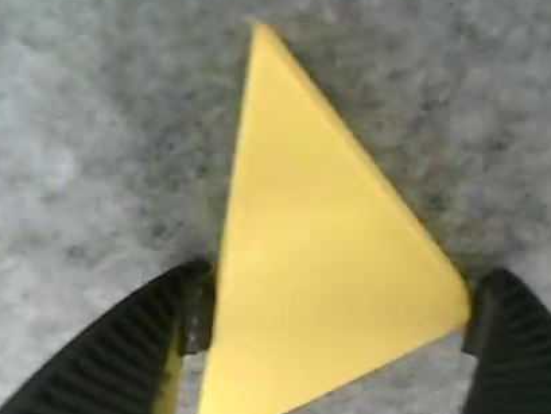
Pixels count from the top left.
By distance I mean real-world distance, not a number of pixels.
How far do you reckon the spot at pixel column 210, row 213 is from the spot at pixel column 384, row 260? Roughly is fine. Don't use digits.
Three centimetres.

How far do you reckon the spot at pixel column 451, row 108 is from the spot at pixel column 380, row 198? Roughly is fine. Don't use digits.
Two centimetres.

How far do you reckon the yellow triangle at column 307, row 258 is from the spot at pixel column 496, row 92? Roughly is fine. Don't use digits.
Four centimetres.

distance from camera to the yellow triangle at column 307, row 258? Roughly is fine. Don't use digits.
Eleven centimetres.

Depth reading at the spot at pixel column 210, row 213? Roughly is fine. Don't use digits.
Eleven centimetres.

Camera distance of the spot at pixel column 496, row 92? Roughly is fine. Don't use digits.
Ten centimetres.

depth from camera for the spot at pixel column 384, row 260
Roughly is fine. Don't use digits.
Eleven centimetres.

